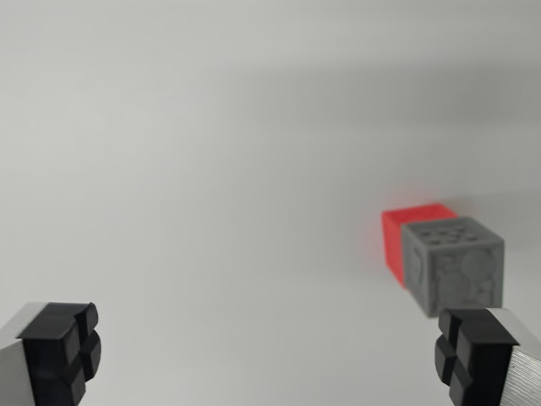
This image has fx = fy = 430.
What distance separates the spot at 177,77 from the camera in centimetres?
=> I'd say 36.1 cm.
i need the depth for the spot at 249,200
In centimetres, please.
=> The depth is 39.1 cm.
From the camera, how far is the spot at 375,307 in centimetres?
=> Looks like 42.3 cm.
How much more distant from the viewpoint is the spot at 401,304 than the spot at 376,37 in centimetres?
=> 6.6 cm farther.
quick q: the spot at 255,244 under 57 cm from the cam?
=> yes
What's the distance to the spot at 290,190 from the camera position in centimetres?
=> Its depth is about 38.9 cm.
